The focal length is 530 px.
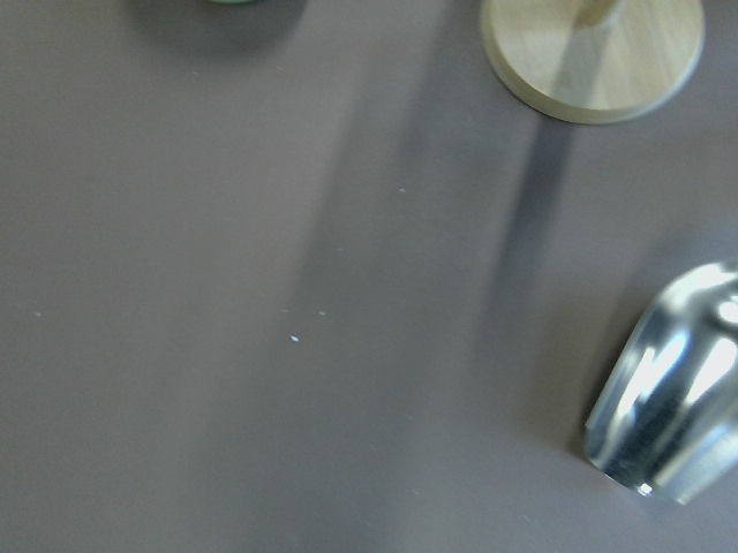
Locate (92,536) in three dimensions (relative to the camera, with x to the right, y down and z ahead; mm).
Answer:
(-166, 157, 318)

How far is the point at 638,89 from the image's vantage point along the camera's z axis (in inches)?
14.22

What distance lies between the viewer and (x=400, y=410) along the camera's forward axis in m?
0.33

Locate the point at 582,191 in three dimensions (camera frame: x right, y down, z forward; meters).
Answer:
(0.142, -0.056, 0.357)

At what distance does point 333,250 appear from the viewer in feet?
1.15

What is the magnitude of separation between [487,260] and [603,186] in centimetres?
9.5

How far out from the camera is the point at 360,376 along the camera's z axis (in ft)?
1.10

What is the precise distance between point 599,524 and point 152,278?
0.32 meters

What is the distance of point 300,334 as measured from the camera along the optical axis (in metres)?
0.34

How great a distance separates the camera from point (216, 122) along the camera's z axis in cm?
36.9

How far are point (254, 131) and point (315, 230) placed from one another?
3.27 inches

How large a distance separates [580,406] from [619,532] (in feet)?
0.25

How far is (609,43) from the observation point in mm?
363

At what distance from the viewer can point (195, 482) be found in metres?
0.32

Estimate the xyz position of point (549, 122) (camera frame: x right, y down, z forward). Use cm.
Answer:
(12.3, -10.5, 36.8)

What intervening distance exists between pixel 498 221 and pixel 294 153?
0.14 m

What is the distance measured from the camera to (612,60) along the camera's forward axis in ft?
1.19

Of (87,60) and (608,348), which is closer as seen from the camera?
(608,348)

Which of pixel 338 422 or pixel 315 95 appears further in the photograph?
pixel 315 95

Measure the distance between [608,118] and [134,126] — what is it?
327 mm
